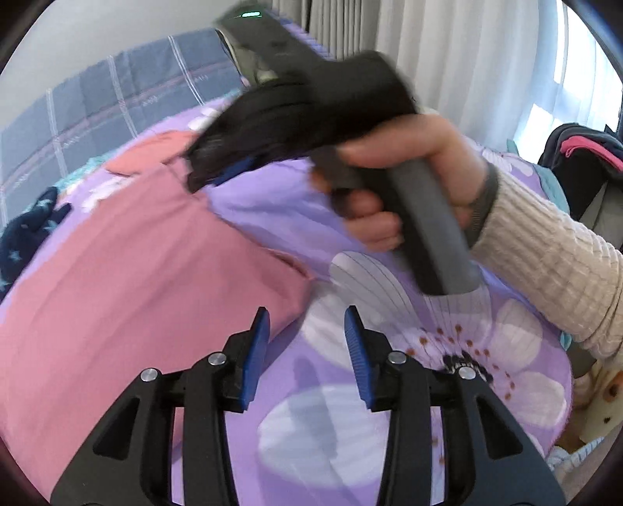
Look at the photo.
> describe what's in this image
A hand in a cream ribbed sleeve holds a black handheld gripper over a bed with purple floral bedding and a pink garment, with another gripper's two black and blue fingers in the foreground.
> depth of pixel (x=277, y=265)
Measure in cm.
16.0cm
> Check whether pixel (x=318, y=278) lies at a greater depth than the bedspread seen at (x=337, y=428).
yes
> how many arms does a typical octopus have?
A typical octopus has eight arms.
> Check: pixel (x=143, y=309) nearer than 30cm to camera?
yes
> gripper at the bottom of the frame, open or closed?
It's open.
